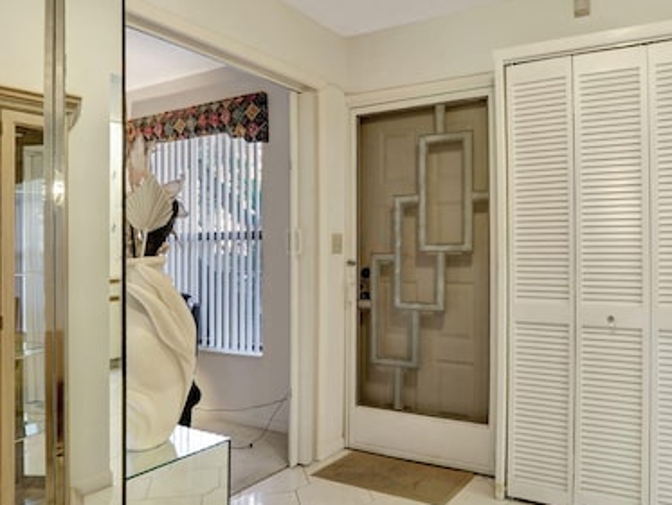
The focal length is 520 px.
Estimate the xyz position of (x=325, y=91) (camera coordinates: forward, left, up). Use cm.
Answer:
(306, 5, 96)

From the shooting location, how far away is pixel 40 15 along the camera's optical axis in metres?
0.84

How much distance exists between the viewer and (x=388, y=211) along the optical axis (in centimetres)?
323

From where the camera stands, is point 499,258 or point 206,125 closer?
point 499,258

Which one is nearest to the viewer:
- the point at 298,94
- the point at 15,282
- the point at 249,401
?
the point at 15,282

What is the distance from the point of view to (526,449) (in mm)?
2453

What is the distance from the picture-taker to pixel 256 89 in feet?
12.4

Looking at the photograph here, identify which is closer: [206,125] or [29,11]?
[29,11]

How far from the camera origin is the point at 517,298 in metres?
2.47

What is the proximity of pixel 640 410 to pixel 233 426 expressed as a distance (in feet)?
8.97

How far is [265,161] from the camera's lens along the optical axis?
3.80 meters

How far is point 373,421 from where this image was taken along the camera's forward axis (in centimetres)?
317

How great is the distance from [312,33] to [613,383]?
2.44m

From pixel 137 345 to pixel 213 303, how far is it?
282cm

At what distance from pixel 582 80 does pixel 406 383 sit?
1973mm

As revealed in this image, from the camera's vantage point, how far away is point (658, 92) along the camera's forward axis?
2112 mm

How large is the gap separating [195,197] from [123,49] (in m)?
3.38

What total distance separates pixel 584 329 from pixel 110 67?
217 cm

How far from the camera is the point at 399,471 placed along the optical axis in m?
2.89

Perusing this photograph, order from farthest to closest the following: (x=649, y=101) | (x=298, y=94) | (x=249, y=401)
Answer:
(x=249, y=401)
(x=298, y=94)
(x=649, y=101)

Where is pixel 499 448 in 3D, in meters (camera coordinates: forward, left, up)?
(2.53, -0.82, -0.97)

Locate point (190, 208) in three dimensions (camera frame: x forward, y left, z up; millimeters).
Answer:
(4333, 1160, 367)

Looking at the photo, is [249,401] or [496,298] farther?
[249,401]
